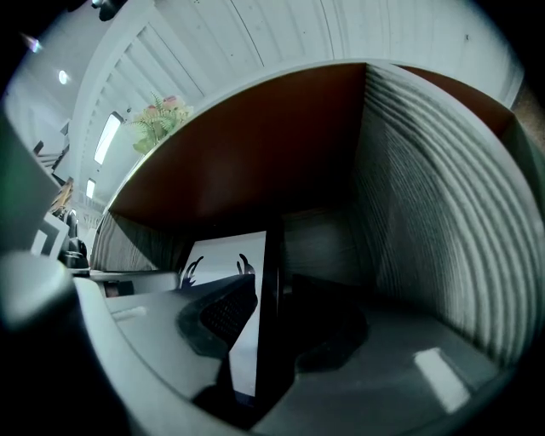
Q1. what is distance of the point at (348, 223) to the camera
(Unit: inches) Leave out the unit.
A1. 5.1

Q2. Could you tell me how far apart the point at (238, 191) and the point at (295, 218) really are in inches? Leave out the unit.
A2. 3.0

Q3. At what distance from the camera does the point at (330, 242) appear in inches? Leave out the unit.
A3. 5.1

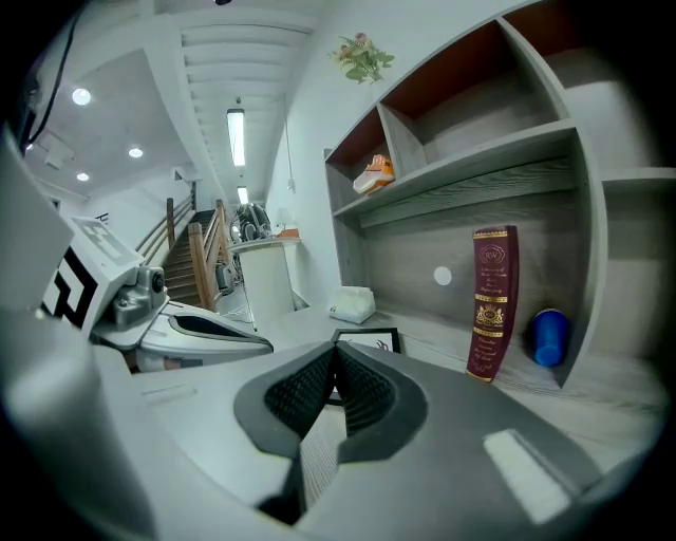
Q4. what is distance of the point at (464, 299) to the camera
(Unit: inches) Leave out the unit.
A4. 12.6

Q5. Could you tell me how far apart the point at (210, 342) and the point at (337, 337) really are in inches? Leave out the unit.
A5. 11.9

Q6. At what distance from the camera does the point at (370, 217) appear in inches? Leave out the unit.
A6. 21.9

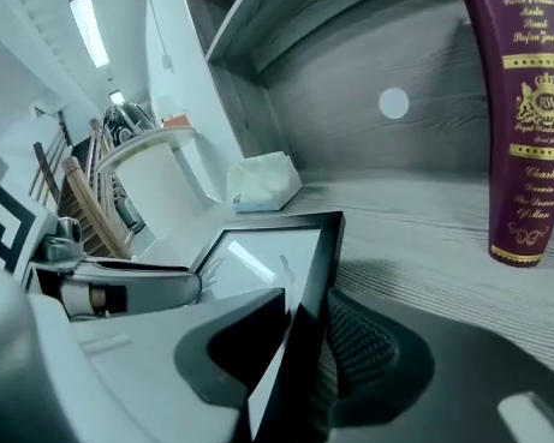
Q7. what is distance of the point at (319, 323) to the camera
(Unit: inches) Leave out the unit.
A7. 4.0

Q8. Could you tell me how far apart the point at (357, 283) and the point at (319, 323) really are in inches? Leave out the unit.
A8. 2.0

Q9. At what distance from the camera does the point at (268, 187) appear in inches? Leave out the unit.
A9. 11.6

